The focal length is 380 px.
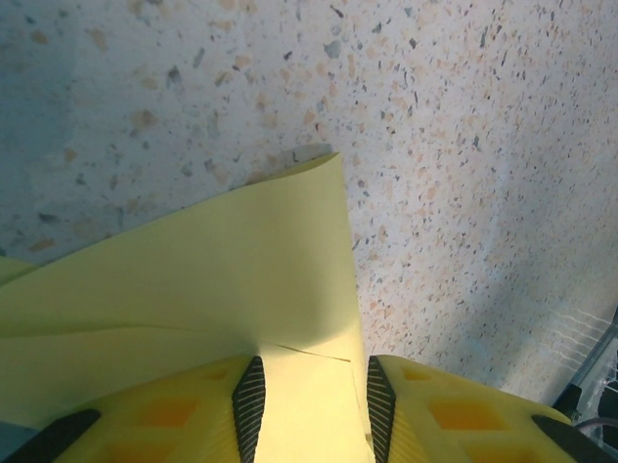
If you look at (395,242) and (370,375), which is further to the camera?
(395,242)

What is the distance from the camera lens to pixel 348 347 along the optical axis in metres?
0.115

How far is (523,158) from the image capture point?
159mm

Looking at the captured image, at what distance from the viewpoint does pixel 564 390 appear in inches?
15.64

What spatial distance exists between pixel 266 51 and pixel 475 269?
129 millimetres

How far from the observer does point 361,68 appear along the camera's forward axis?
0.087 metres

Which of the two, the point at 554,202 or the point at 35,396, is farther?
the point at 554,202

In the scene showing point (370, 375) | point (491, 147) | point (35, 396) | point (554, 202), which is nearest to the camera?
point (35, 396)

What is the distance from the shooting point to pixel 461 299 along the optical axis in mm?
160

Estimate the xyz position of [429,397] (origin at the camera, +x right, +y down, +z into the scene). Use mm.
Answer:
(22, 30, 67)

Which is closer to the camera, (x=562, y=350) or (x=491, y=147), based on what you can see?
(x=491, y=147)

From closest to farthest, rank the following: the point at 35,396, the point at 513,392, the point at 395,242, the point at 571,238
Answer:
the point at 35,396, the point at 395,242, the point at 571,238, the point at 513,392

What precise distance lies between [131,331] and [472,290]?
0.465 ft

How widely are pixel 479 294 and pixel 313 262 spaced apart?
111mm

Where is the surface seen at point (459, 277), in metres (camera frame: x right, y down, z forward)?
(0.060, 0.019, 0.153)

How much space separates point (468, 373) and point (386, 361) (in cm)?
13.5

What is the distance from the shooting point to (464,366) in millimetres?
186

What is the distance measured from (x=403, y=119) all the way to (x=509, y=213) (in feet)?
0.306

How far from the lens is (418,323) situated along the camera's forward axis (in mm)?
141

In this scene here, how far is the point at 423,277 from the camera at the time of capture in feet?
0.439

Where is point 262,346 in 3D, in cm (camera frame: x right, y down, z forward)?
(-1.1, 2.7, 9.1)

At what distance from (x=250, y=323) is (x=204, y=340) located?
0.011 m

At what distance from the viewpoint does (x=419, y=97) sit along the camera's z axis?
0.104 metres
